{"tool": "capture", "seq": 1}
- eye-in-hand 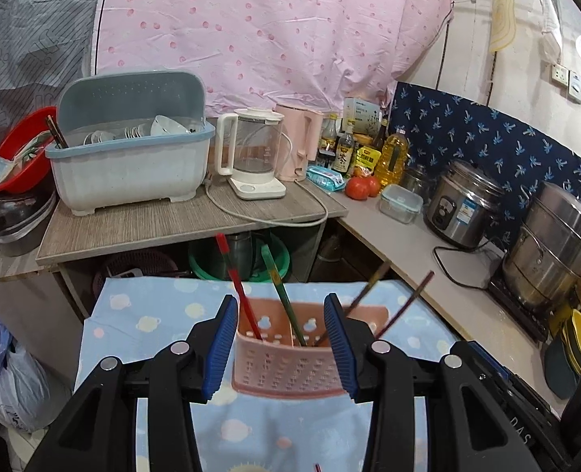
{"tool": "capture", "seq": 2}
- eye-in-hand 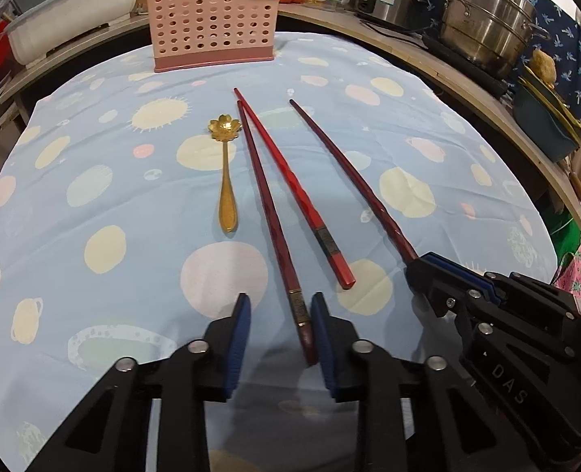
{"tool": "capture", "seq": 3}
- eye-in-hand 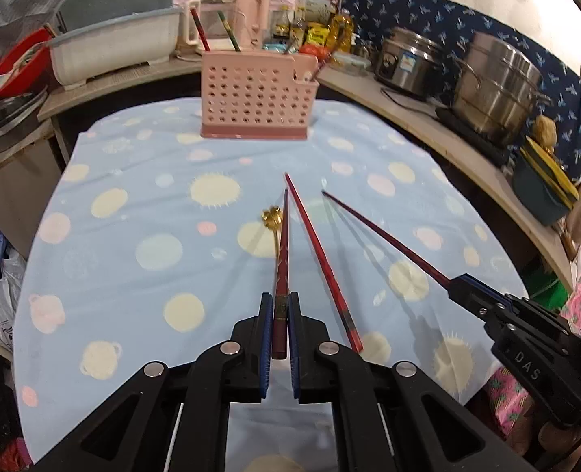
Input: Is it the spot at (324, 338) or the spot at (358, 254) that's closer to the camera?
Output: The spot at (324, 338).
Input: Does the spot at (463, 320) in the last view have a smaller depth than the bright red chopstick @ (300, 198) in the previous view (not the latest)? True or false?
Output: False.
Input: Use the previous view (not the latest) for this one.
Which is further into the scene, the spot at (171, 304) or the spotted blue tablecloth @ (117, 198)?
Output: The spotted blue tablecloth @ (117, 198).
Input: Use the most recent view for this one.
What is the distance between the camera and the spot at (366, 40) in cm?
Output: About 100.9 cm.
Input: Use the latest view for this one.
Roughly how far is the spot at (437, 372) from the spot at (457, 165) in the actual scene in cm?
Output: About 48.1 cm.
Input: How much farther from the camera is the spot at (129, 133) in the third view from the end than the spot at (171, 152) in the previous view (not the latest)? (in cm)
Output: 33.3 cm.
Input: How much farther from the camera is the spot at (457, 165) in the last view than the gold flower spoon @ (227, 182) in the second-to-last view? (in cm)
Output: 30.4 cm.
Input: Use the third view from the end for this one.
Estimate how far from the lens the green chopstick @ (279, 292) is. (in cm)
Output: About 26.3 cm.
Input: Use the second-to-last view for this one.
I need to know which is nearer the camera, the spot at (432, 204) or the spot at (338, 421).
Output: The spot at (338, 421).
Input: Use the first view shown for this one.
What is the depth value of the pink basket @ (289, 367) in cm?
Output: About 25.6 cm.
